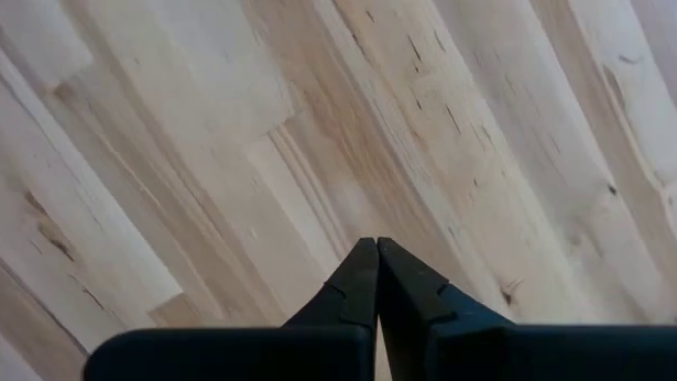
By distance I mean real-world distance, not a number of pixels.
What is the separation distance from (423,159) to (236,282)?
0.143 meters

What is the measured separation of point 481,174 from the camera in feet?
0.690

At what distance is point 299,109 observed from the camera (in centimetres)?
20.8

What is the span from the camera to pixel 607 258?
0.217 metres

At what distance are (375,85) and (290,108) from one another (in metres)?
0.051

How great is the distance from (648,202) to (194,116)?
276 mm

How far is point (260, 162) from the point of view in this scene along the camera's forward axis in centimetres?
21.6

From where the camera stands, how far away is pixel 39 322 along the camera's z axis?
0.811 feet

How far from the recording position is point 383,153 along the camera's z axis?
211 mm

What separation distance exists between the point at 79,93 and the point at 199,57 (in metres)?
0.077

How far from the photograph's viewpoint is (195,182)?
0.220 meters

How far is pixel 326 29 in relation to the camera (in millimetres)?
198

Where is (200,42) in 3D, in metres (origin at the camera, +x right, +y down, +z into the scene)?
(-0.078, -0.084, 0.203)

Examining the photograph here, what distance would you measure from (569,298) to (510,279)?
1.64 inches

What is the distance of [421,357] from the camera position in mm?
62

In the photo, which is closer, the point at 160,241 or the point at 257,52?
the point at 257,52

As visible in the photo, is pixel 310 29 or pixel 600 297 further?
pixel 600 297

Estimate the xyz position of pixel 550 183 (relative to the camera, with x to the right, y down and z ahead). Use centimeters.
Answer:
(12.7, -0.4, 20.9)

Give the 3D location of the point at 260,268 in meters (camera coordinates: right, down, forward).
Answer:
(-0.050, 0.050, 0.231)

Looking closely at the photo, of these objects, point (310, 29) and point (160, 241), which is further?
point (160, 241)

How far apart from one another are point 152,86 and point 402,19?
14.8cm
